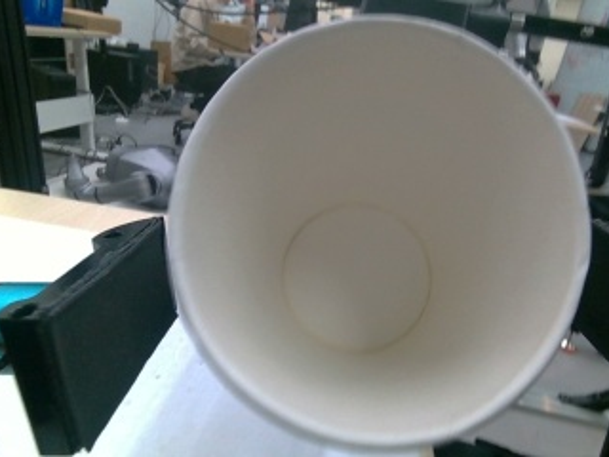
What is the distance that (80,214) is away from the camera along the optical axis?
0.55m

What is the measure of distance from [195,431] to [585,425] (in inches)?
53.79

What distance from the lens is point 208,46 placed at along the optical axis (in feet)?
9.35

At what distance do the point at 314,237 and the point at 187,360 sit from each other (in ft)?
0.87

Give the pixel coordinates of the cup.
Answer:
(375,229)

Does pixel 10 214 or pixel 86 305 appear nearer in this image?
pixel 86 305

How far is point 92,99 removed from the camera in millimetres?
2458

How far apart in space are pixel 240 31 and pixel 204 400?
2770 millimetres

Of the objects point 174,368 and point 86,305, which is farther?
point 174,368

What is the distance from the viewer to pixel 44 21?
1981 mm

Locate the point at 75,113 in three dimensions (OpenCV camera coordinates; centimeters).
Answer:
(-125.6, -63.4, 234.3)

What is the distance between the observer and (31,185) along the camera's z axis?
4.043 ft

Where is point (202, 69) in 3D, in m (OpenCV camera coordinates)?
(-0.716, -1.126, 2.968)

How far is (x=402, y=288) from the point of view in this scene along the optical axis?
10.5 centimetres

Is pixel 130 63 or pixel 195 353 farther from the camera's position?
pixel 130 63

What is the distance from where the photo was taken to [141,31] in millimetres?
3733

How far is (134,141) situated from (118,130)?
0.955ft

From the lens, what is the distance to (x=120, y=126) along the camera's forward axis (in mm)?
3200
